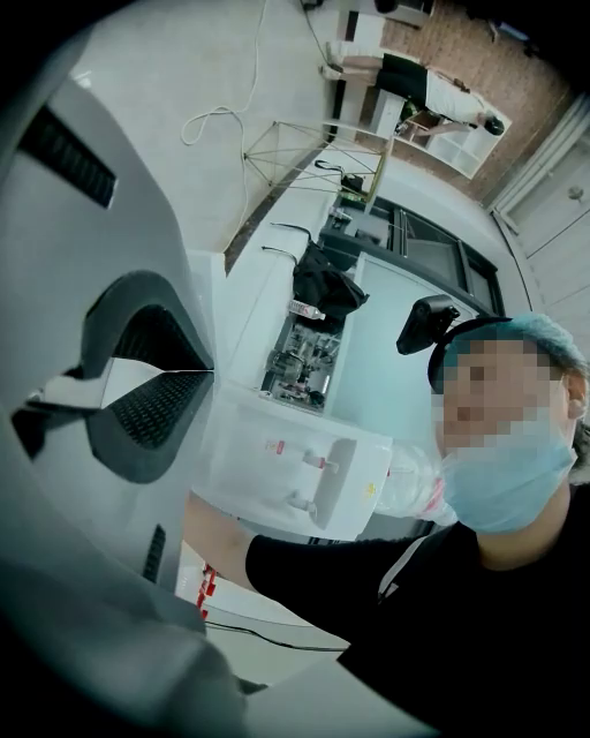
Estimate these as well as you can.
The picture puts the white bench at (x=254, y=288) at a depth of 0.804 m.
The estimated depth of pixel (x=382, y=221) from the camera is 1.510 m.
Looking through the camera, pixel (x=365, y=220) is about 1.521 m away.
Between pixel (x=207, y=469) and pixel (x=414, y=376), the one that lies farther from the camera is pixel (x=414, y=376).
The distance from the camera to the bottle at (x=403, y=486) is 0.431 m.
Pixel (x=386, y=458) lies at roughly 0.406 m from the camera.
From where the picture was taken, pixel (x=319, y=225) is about 1.105 m away.
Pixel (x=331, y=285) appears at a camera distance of 1.025 m.
